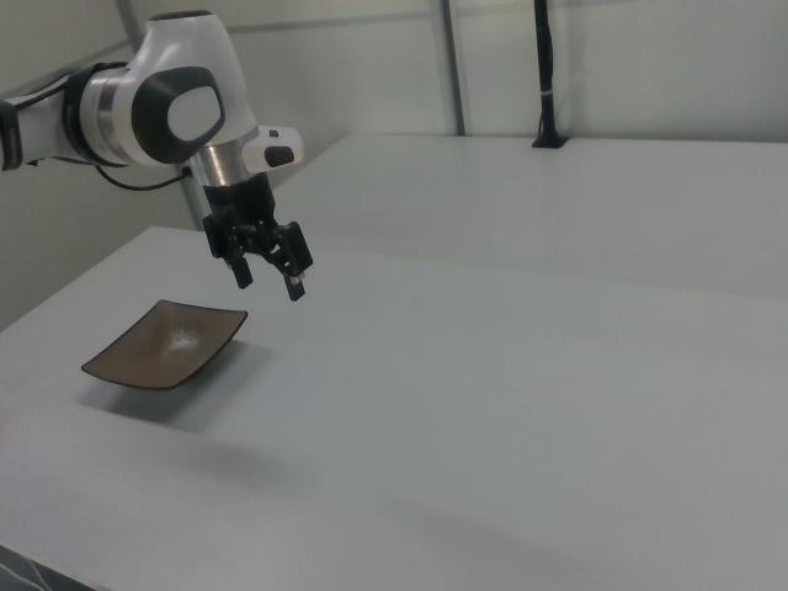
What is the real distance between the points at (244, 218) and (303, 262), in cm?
8.8
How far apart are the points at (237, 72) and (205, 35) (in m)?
0.055
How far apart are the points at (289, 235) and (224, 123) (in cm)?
14.8
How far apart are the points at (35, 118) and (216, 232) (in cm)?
26.3
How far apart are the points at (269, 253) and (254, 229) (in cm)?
3.3
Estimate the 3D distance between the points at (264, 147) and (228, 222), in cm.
10.1
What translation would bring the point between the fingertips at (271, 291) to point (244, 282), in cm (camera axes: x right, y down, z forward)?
-3.8, -1.1, 1.7
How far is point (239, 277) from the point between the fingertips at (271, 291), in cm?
4.7
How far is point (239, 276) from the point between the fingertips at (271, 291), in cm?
4.8
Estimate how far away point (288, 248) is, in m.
0.875
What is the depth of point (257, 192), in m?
0.865
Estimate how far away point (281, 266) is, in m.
0.903
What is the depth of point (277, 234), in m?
0.873
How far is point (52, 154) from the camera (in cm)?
75.7
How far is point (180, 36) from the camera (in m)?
0.748
